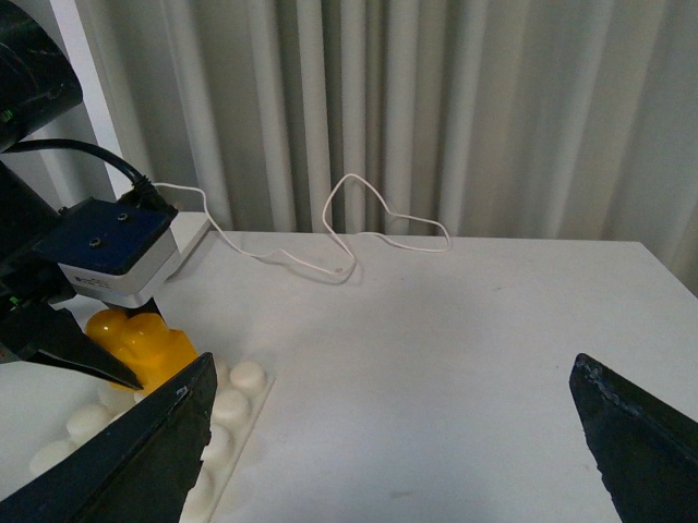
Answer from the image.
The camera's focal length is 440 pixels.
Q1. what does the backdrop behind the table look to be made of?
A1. It looks like fabric, hung as a pleated curtain.

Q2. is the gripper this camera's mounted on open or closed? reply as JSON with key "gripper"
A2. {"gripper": "open"}

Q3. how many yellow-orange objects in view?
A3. There is one yellow-orange object.

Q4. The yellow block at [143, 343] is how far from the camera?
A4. 26.6 cm

